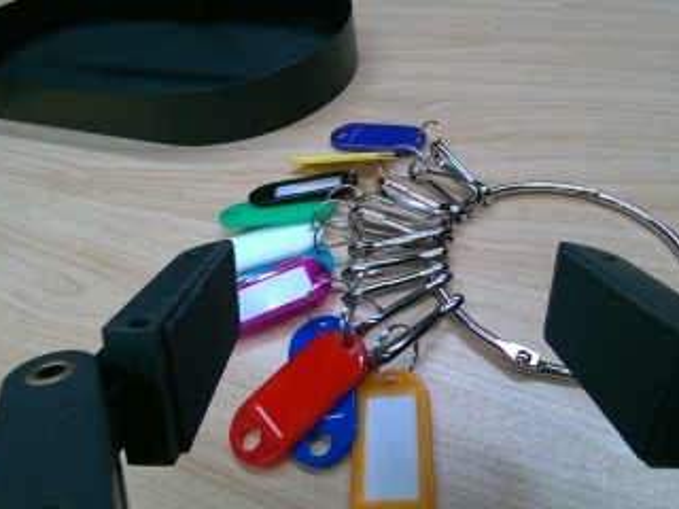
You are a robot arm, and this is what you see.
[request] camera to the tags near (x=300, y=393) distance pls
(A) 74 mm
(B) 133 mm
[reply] B
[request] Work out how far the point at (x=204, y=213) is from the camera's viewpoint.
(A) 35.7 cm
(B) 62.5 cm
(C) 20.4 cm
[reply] C
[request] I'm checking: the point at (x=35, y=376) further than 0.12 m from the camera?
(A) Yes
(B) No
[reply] B
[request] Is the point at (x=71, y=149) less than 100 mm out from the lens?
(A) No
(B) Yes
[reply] A
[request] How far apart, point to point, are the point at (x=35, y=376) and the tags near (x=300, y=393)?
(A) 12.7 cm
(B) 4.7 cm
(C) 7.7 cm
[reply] C
